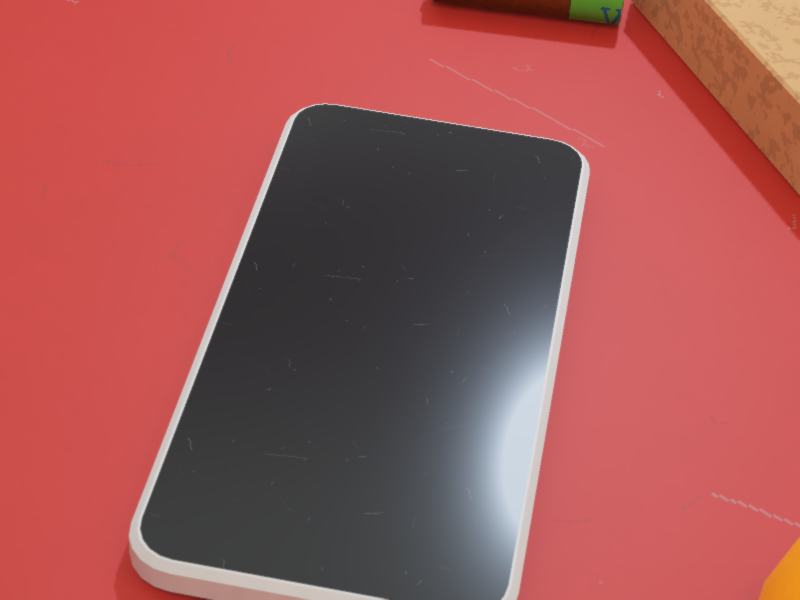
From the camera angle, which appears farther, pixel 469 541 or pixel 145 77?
pixel 145 77

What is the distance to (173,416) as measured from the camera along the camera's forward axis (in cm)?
36.8

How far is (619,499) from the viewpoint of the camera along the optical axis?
14.52 inches

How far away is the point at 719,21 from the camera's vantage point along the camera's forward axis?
46.5 cm

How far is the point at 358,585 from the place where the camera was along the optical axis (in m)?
0.34

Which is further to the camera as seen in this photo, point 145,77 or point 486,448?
point 145,77

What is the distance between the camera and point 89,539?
352mm

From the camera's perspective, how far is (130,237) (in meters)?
0.42

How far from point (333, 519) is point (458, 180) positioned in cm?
10.8

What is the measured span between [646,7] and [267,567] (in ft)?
0.73

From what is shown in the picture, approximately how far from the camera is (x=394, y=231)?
0.41 meters

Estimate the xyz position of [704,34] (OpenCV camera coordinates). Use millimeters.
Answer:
(77, -67, 473)

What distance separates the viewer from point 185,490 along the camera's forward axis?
1.153 ft

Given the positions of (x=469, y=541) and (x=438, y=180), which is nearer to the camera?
(x=469, y=541)

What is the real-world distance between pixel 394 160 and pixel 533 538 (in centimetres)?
11.0

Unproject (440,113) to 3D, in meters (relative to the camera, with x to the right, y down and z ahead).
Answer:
(0.010, -0.046, 0.462)

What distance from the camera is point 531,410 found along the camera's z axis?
1.227ft

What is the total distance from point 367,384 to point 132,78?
0.13 m

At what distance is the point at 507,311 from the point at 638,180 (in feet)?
0.23

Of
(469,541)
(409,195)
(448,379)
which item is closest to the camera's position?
(469,541)

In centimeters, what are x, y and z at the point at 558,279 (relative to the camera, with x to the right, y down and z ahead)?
(3.4, -0.4, 40.5)

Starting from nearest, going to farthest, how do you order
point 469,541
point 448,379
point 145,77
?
point 469,541, point 448,379, point 145,77

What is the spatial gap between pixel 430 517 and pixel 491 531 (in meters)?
0.01
